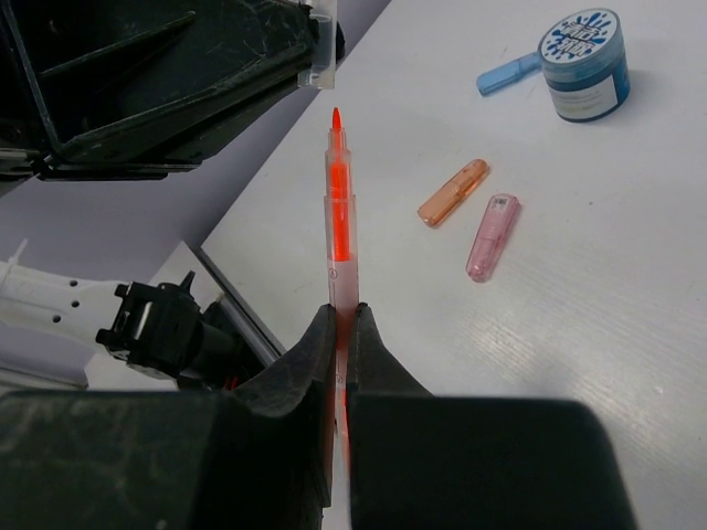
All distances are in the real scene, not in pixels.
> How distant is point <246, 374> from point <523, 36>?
Approx. 0.502 m
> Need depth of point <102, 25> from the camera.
Approx. 0.125 m
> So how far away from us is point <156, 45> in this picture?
Approx. 0.120 m
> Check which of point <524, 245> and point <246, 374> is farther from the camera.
Point <246, 374>
